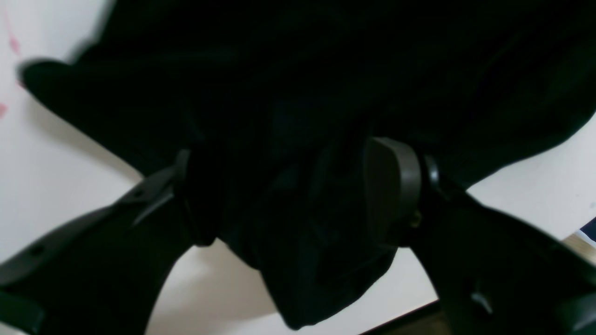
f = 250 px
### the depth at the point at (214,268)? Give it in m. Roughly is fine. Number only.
0.23

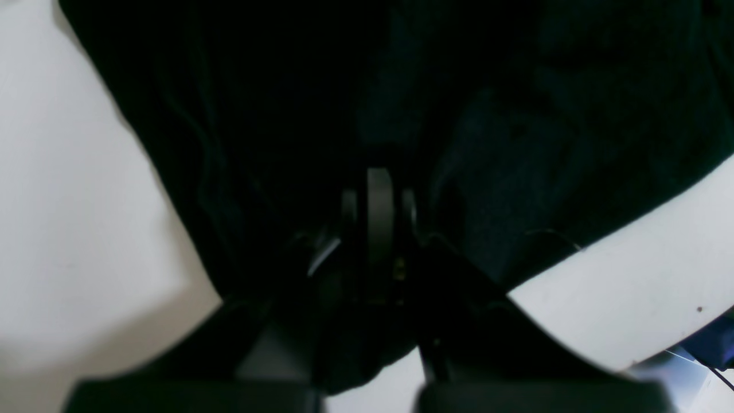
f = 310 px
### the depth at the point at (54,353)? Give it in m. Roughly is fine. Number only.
0.12

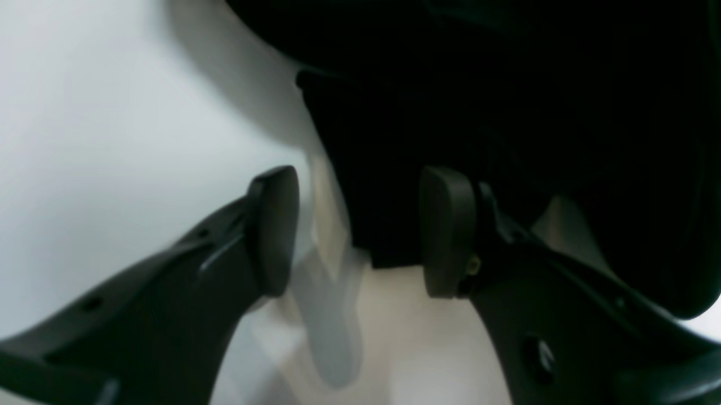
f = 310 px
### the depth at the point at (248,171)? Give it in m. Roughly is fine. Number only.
0.13

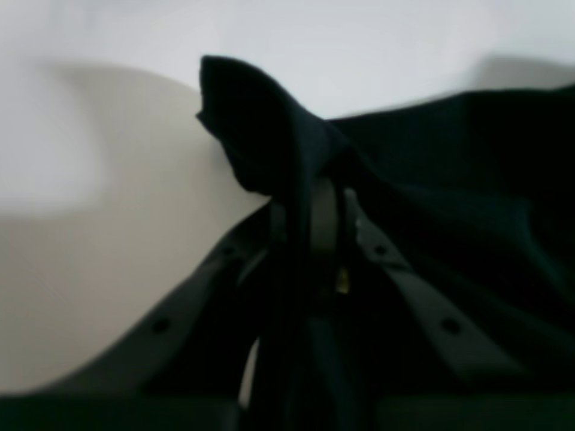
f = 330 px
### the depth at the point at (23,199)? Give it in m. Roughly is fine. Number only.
0.11

